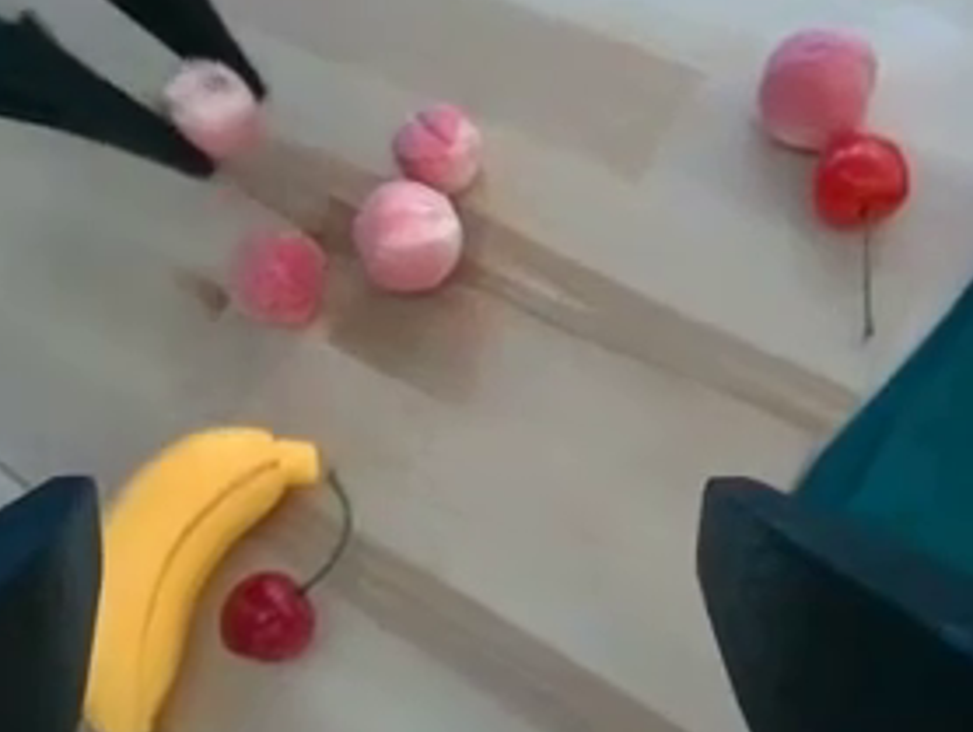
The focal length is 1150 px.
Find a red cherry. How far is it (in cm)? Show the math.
Location: (271, 611)
Edge pixels: (222, 616), (313, 616)
Size in pixels = 313 - 222 = 91 px
True size ≈ 2.5 cm
Depth = focal length · true size / size in pixels = 1150 · 2.5 / 91 = 31.6 cm
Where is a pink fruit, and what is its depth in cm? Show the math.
Location: (404, 225)
Edge pixels: (407, 183), (407, 292)
Size in pixels = 292 - 183 = 109 px
True size ≈ 3.2 cm
Depth = focal length · true size / size in pixels = 1150 · 3.2 / 109 = 33.8 cm
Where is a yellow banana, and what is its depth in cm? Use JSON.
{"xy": [215, 478], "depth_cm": 31.6}
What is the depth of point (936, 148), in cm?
32.4
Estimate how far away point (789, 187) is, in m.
0.33
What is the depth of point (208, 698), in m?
0.32
